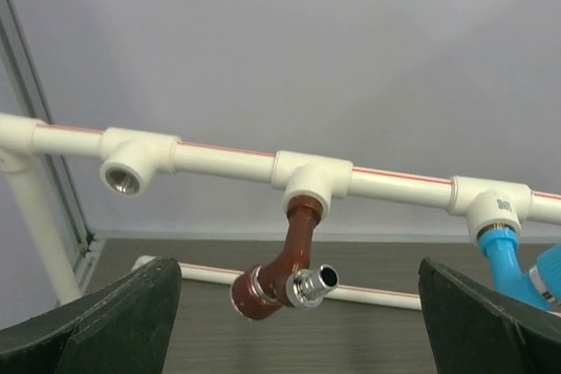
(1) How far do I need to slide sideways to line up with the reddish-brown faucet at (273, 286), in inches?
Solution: 0.8 inches left
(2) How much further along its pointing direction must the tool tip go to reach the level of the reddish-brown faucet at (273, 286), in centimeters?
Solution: 6.0 centimeters
